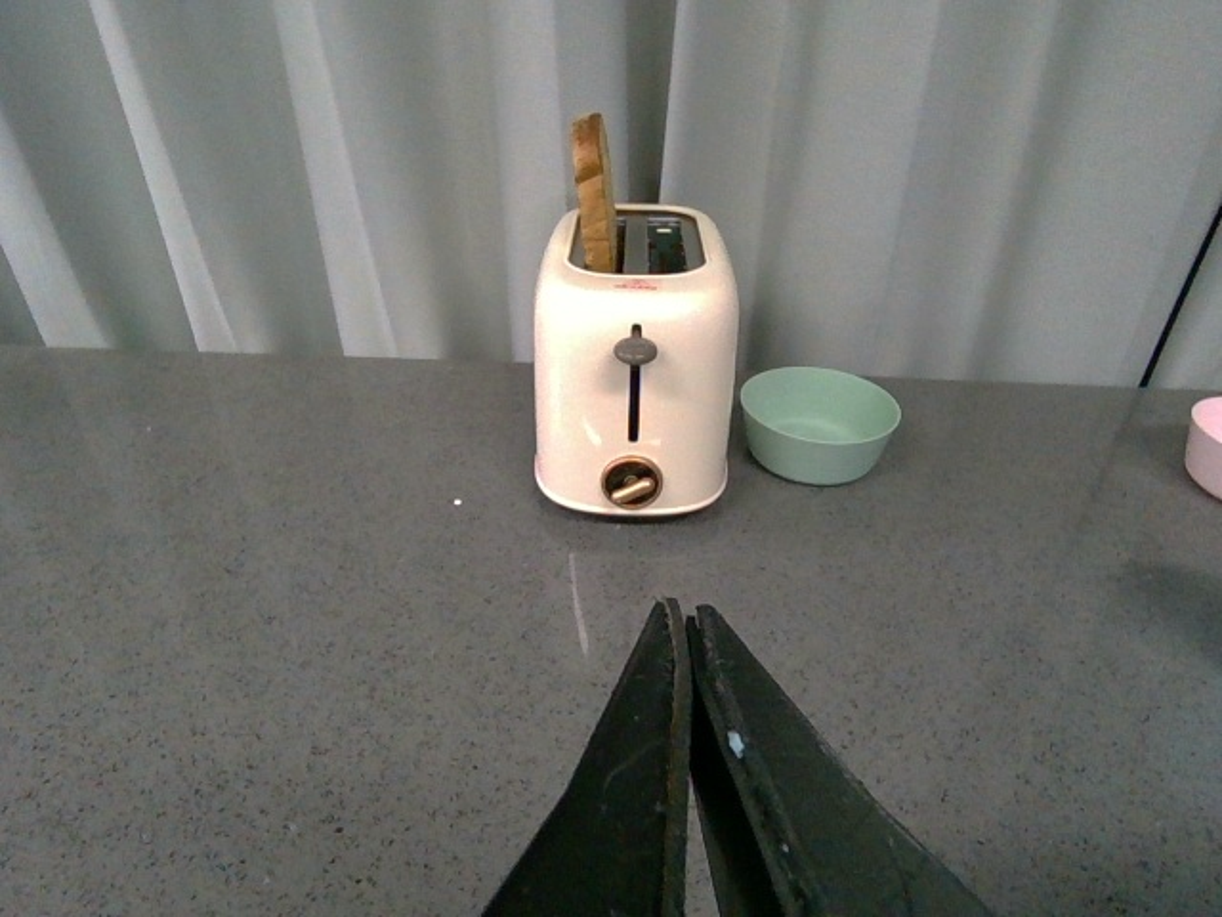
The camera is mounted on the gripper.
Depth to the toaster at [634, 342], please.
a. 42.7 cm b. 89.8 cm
a
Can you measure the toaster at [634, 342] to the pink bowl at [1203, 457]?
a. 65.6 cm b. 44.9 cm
b
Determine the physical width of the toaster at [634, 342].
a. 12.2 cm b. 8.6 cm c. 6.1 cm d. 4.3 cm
a
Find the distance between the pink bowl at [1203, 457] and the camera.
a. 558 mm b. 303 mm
a
